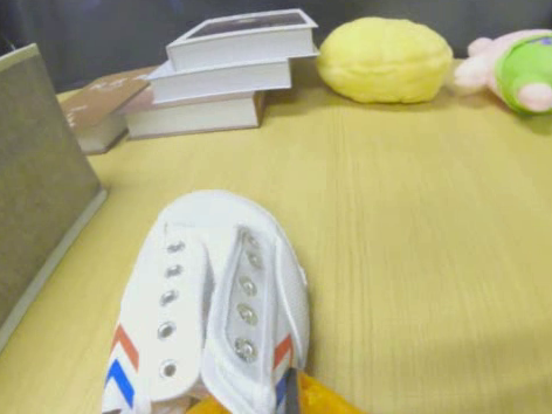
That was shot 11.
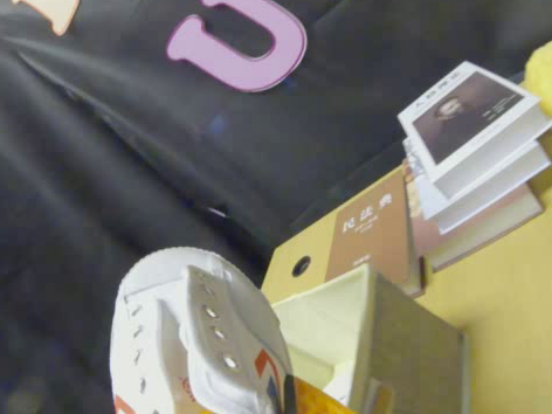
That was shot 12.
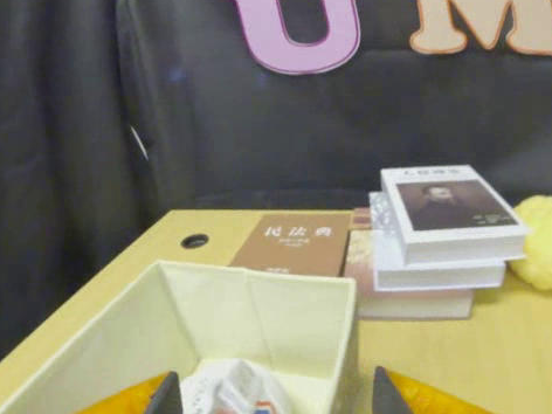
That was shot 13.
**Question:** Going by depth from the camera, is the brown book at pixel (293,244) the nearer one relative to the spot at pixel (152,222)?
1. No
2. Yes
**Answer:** 2

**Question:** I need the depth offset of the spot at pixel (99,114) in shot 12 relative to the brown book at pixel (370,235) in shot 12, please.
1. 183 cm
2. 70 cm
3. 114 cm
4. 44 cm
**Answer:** 4

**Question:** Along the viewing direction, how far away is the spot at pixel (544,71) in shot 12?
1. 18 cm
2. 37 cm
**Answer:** 2

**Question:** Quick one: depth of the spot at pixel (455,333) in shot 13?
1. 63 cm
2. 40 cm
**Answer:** 2

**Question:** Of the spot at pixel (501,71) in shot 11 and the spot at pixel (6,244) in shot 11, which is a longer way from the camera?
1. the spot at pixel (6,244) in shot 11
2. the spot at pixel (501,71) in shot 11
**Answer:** 2

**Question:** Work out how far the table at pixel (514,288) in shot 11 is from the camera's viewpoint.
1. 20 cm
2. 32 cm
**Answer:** 1

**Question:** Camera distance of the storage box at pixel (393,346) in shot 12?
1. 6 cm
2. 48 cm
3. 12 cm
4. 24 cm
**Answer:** 4

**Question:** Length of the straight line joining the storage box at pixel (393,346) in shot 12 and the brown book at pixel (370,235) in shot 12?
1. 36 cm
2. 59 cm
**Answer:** 1

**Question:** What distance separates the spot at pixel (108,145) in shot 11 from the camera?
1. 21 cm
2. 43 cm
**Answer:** 2

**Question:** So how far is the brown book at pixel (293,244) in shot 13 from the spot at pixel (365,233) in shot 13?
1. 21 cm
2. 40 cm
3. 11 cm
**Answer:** 3

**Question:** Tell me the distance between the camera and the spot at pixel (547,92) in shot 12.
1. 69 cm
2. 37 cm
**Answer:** 2

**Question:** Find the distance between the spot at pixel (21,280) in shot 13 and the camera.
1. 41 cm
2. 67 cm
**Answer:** 2

